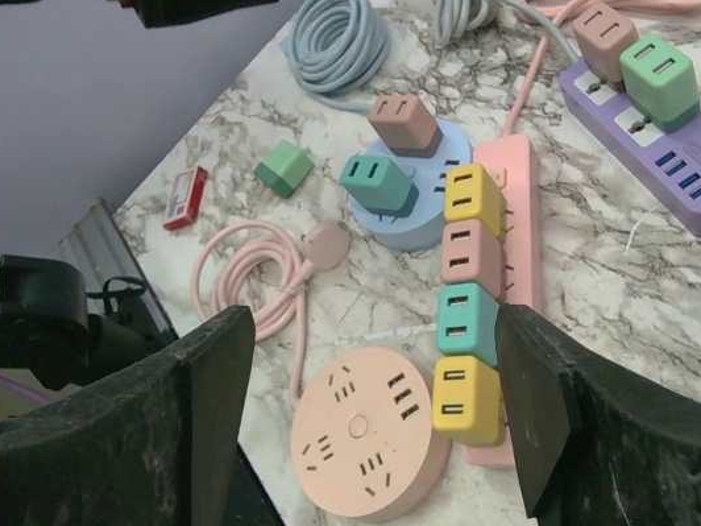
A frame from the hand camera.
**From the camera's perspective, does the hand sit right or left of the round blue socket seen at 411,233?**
left

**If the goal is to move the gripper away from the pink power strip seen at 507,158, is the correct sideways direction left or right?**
left

